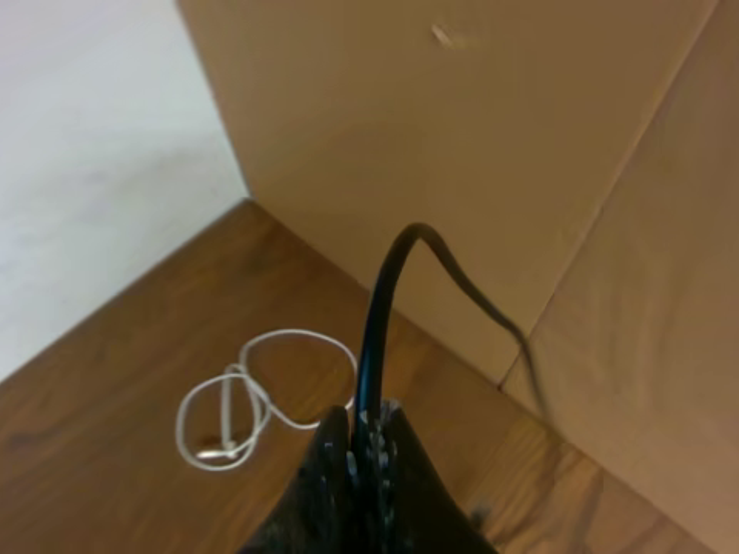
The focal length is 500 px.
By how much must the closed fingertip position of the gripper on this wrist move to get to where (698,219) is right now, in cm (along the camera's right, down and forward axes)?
(16.4, -6.3, 15.3)

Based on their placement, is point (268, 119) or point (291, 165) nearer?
point (268, 119)

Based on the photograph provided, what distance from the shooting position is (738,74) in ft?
0.637

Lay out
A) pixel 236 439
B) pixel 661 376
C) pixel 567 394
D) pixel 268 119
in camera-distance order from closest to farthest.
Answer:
pixel 661 376 < pixel 567 394 < pixel 268 119 < pixel 236 439

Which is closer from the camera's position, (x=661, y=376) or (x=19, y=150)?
(x=661, y=376)

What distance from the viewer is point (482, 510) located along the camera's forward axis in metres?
0.472

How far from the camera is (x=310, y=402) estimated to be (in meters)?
0.531

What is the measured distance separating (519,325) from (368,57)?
0.805 feet

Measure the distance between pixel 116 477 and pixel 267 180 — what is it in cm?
35.9

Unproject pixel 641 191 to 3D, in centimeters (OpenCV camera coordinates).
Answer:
(13.9, -4.4, 25.9)

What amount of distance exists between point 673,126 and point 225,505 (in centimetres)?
47.2

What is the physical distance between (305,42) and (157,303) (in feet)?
1.258

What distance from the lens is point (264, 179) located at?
59.8 centimetres

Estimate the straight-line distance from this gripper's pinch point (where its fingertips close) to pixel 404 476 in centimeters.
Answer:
3.0

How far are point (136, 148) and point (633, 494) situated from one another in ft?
1.966

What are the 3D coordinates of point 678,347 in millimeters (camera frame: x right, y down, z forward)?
(193, 44, 317)

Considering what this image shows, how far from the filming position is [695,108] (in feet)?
0.702

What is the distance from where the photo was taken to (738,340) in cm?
28.1

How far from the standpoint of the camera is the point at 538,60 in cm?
24.5

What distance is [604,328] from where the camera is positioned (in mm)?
355

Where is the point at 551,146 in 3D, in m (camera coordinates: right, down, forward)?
(0.100, -0.072, 0.277)

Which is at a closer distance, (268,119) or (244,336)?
(268,119)

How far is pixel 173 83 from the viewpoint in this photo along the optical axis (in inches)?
19.71

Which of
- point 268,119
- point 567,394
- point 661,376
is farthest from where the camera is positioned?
point 268,119

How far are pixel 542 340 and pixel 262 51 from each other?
329 millimetres

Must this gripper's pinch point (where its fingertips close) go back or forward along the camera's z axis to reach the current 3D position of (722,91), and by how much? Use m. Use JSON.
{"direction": "forward", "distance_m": 0.107}

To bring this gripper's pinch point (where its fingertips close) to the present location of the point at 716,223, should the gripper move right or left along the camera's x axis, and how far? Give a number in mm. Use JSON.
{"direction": "right", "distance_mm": 170}
